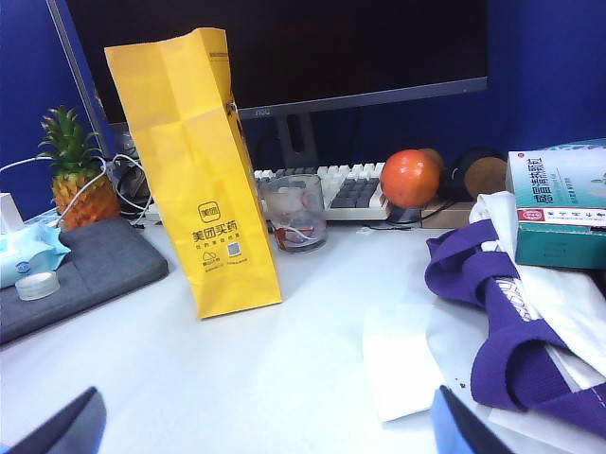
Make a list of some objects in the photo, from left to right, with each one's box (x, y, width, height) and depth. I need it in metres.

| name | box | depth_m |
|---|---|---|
| blue tissue pack | [0, 223, 71, 65] | 0.614 |
| white bottle cap | [15, 271, 45, 30] | 0.545 |
| pineapple | [39, 106, 81, 123] | 0.751 |
| black computer monitor | [47, 0, 440, 125] | 0.597 |
| yellow paper bag | [105, 28, 176, 290] | 0.387 |
| white and gray keyboard | [255, 163, 137, 57] | 0.641 |
| clear glass cup | [262, 175, 66, 78] | 0.555 |
| white paper slip | [363, 304, 80, 118] | 0.349 |
| orange fruit | [381, 149, 59, 59] | 0.557 |
| purple and white cloth | [426, 193, 180, 245] | 0.285 |
| green medicine box | [507, 143, 99, 126] | 0.369 |

